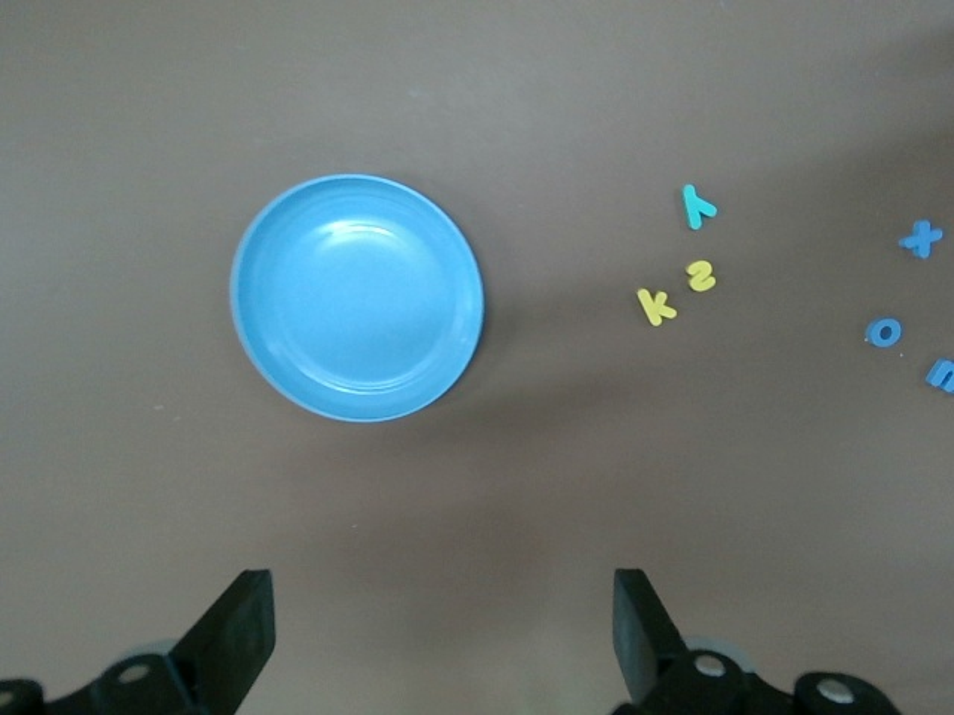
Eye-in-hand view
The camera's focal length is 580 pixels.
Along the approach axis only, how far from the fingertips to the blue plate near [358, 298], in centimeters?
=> Looks like 31.7 cm.
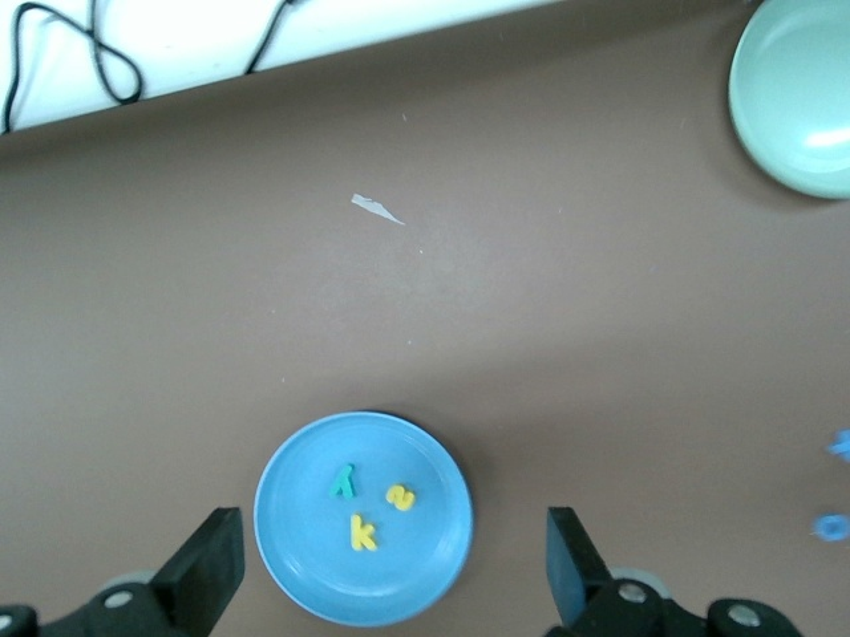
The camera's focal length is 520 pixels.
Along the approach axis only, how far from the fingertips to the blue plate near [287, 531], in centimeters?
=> Looks like 30.0 cm.
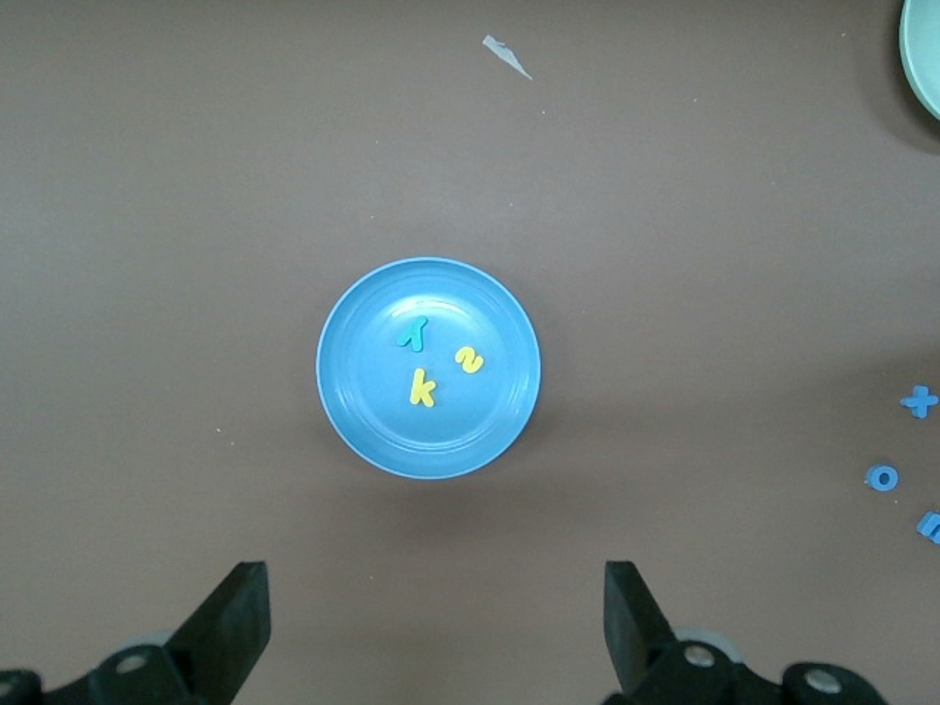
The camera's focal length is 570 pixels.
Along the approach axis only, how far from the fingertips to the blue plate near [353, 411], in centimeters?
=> Looks like 35.2 cm.
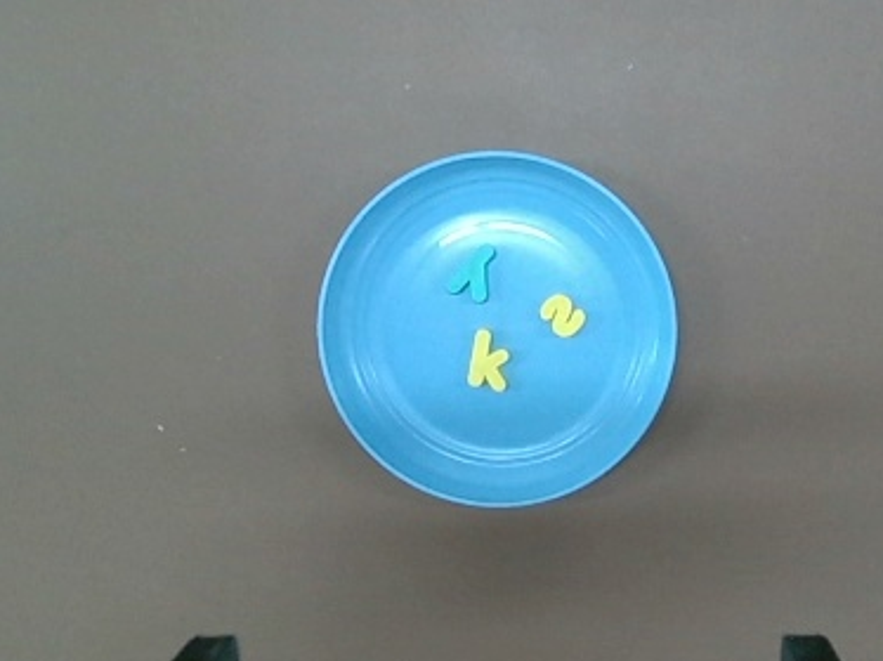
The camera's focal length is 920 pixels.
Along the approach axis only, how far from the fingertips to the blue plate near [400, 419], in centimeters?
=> Looks like 35.5 cm.
